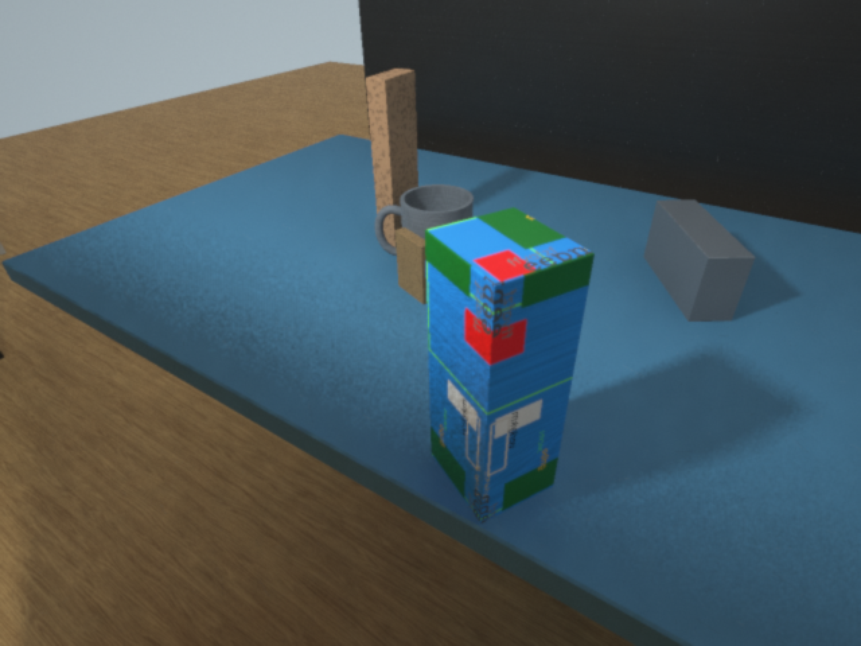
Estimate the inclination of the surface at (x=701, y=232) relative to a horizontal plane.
0 degrees.

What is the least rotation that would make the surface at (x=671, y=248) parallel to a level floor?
90 degrees.

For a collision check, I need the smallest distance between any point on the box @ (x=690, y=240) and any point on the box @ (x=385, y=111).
286 mm.

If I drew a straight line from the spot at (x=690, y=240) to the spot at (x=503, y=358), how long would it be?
347 mm.

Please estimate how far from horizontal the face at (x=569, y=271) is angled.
90 degrees.

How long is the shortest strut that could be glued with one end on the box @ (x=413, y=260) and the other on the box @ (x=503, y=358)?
186 mm.

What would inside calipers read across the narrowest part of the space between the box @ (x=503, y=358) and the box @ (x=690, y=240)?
247 mm.

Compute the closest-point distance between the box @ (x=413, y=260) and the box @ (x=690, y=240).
257 mm.

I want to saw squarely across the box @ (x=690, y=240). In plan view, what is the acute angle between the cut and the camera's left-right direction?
1 degree.

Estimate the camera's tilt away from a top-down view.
55 degrees.

